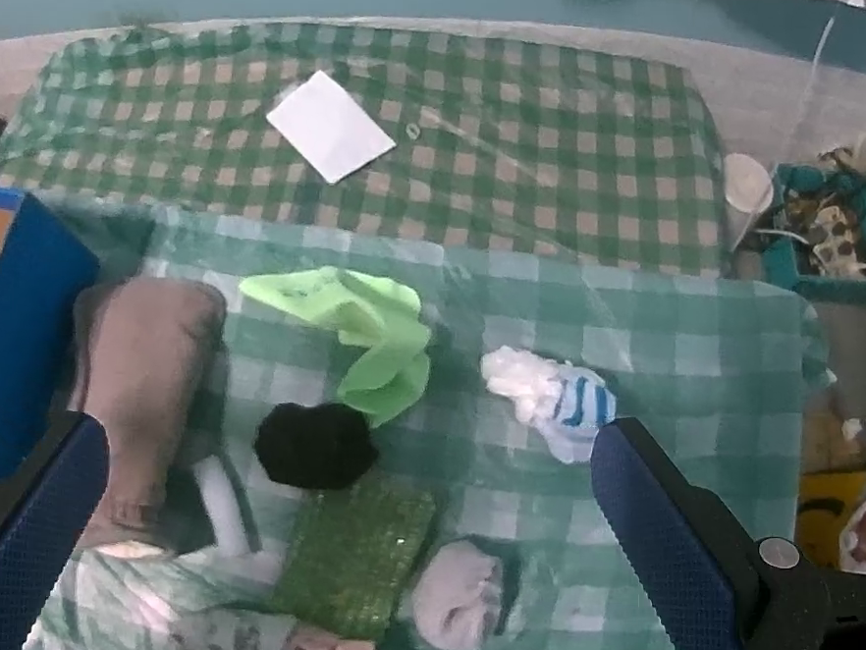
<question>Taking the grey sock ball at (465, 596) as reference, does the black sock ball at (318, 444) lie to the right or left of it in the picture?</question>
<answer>left</answer>
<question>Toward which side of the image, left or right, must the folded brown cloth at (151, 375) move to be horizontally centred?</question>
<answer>right</answer>
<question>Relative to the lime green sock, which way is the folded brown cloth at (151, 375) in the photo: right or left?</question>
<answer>left</answer>
